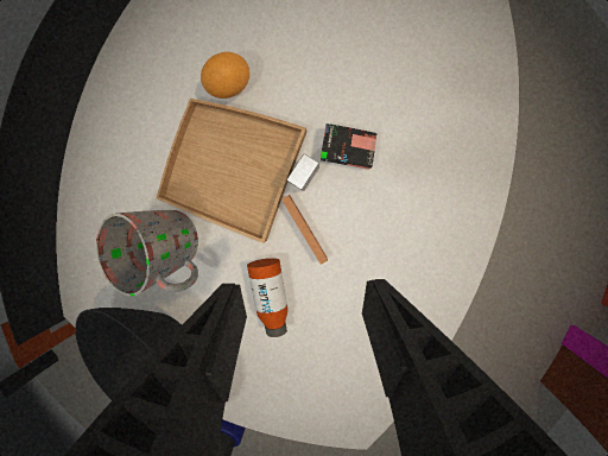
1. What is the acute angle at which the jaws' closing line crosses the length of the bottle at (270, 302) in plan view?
84 deg
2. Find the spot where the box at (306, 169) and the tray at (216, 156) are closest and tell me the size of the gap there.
0.5 centimetres
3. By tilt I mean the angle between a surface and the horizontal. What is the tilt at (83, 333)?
73 deg
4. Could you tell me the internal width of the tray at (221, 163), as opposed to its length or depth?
14.5 centimetres
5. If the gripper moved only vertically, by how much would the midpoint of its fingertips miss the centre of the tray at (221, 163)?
14.6 centimetres
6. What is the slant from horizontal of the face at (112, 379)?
69 deg
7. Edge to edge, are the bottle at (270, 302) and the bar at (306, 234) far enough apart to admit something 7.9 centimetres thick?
nope
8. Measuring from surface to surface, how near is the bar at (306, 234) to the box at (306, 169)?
1.4 centimetres
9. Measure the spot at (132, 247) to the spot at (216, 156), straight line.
17.9 centimetres
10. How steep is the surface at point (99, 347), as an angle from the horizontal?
67 deg
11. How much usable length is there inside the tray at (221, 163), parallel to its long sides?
16.8 centimetres
